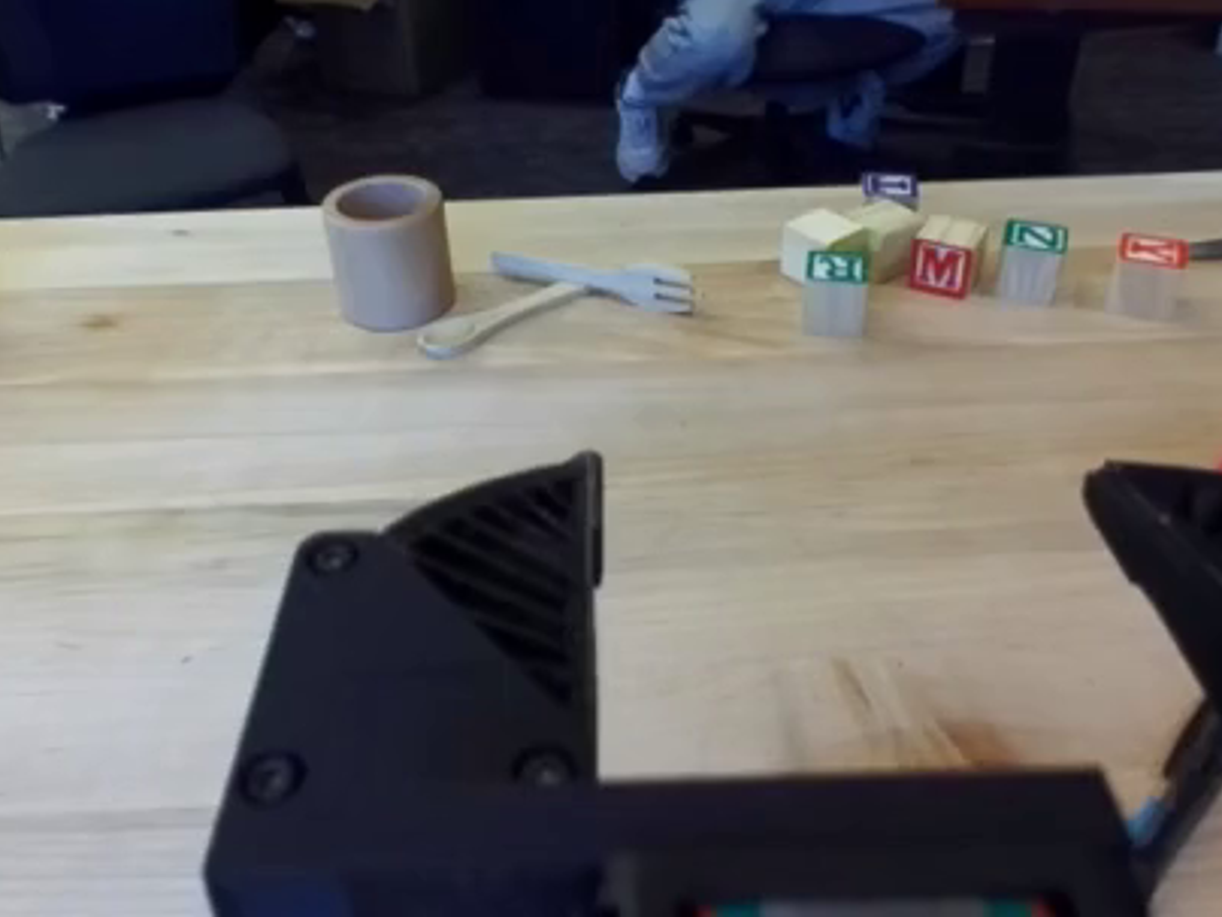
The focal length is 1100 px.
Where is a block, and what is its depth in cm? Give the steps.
Location: (1153, 255)
Edges: (1141, 315), (1156, 238)
Size in the image = √((1156 − 1141)² + (315 − 238)²) = 78 px
Physical size ≈ 3.8 cm
Distance = focal length × physical size ÷ size in the image = 1100 × 3.8 ÷ 78 = 53.6 cm
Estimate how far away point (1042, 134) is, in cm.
151.0
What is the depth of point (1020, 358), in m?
0.518
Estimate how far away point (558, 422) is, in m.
0.488
